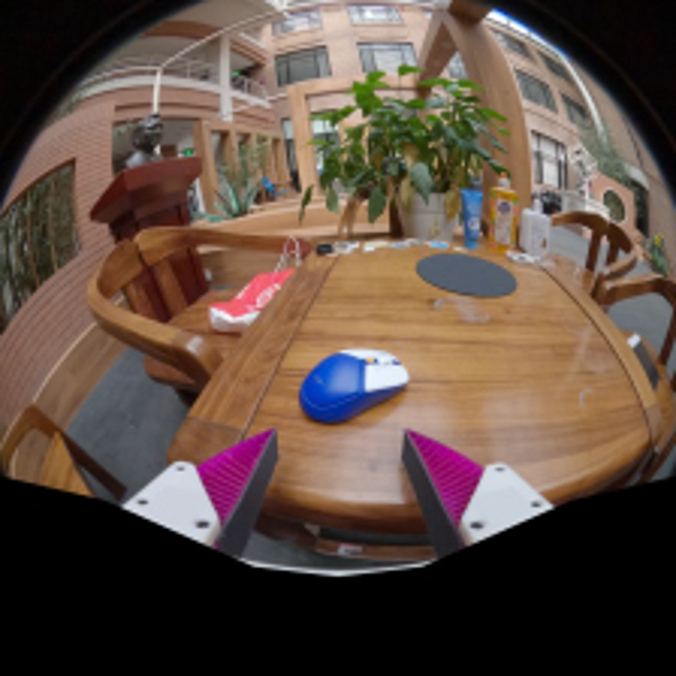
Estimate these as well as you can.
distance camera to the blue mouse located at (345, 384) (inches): 9
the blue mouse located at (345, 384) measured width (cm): 6
